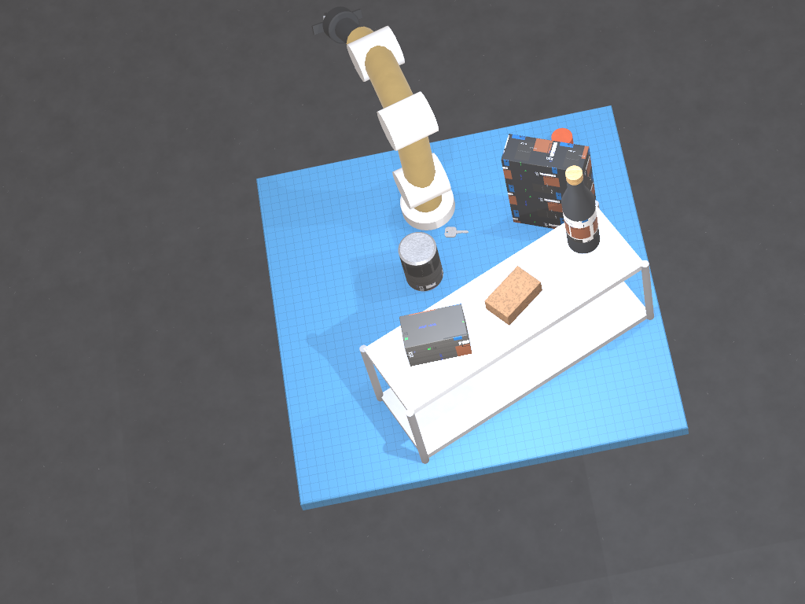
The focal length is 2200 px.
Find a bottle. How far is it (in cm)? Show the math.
Location: (579, 213)
Edge pixels: (563, 212), (595, 207)
Span in pixels = sqrt((595 - 563)^2 + (212 - 207)^2) = 32 px
Real span: about 5.7 cm
Depth = focal length * real span / span in pixels = 2200 * 5.7 / 32 = 391.9 cm
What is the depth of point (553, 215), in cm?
425.4
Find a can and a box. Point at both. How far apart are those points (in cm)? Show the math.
Can: at (420, 261), depth: about 418.2 cm
Box: at (435, 335), depth: about 391.2 cm
Difference across the image: about 13.9 cm
Depth difference = 418.2 - 391.2 = 27.0 cm
Straight-line distance = sqrt(difference across the image^2 + depth difference^2) = sqrt(13.9^2 + 27.0^2) = 30.4 cm
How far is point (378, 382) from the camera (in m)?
4.116
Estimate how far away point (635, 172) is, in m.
5.125
